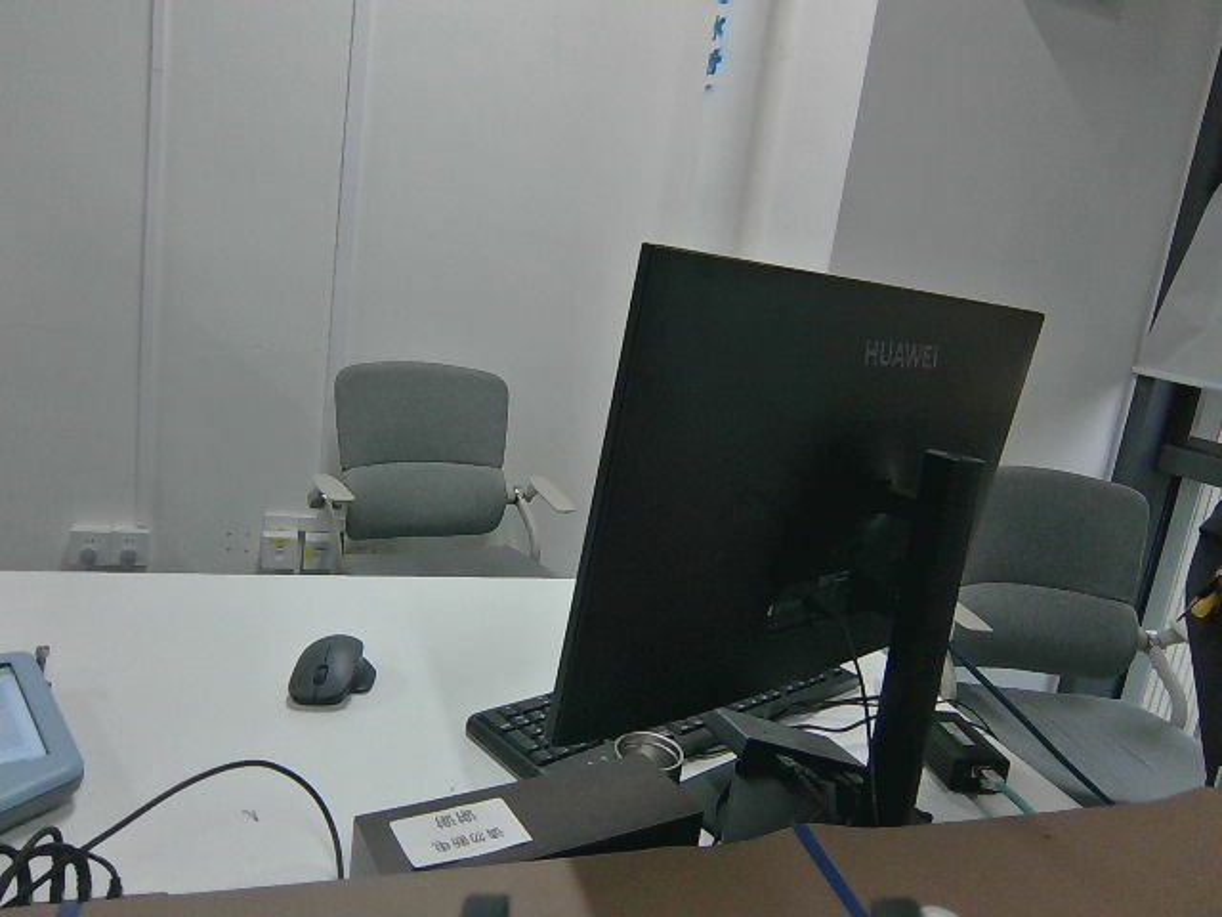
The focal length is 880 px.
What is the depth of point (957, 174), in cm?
191.1
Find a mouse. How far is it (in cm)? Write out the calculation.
Location: (333, 669)
Endpoints: (288, 687), (362, 657)
Size in the image = √((362 − 288)² + (687 − 657)²) = 80 px
Physical size ≈ 7.1 cm
Distance = focal length × physical size / size in the image = 880 × 7.1 / 80 = 78.1 cm
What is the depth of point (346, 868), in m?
0.619
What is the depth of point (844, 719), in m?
0.921
